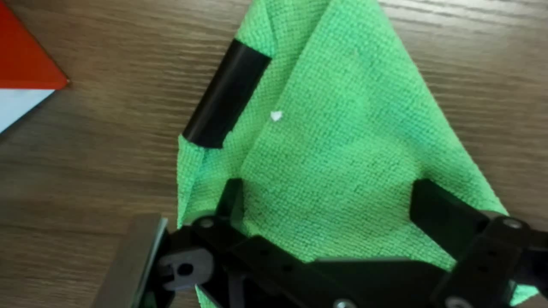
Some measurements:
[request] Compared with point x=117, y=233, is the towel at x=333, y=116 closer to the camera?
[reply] yes
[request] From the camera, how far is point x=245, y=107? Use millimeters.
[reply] Looks like 154 mm.
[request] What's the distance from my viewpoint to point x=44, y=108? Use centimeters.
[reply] About 16.3 cm.
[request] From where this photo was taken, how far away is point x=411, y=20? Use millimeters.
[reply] I'd estimate 145 mm.
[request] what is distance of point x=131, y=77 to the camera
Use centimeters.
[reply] The depth is 15.8 cm.
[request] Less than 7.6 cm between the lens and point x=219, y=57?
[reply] no
